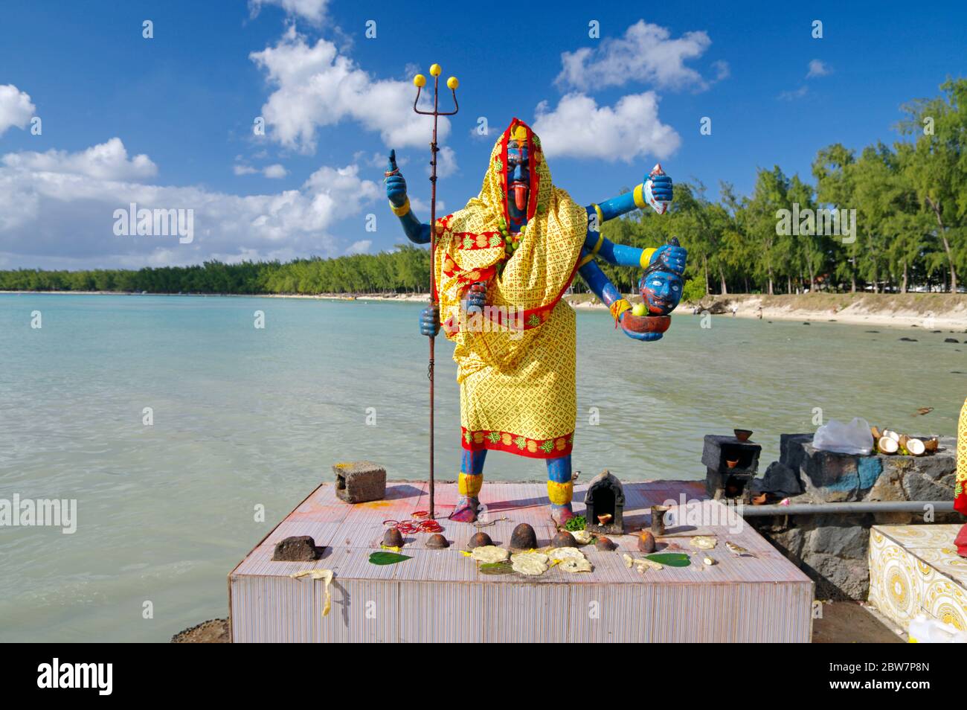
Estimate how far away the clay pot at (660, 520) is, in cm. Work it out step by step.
Endpoints: (660, 505), (659, 536)
Actual size ≈ 20.7 cm
Size in pixels = sqrt((660 - 659)^2 + (536 - 505)^2) = 31 px
Focal length ≈ 610 px
Depth = focal length * actual size / size in pixels = 610 * 20.7 / 31 = 407.3 cm
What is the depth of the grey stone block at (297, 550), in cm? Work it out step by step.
Endpoints: (273, 550), (323, 550)
Actual size ≈ 28.7 cm
Size in pixels = 323 - 273 = 50 px
Depth = focal length * actual size / size in pixels = 610 * 28.7 / 50 = 350.1 cm
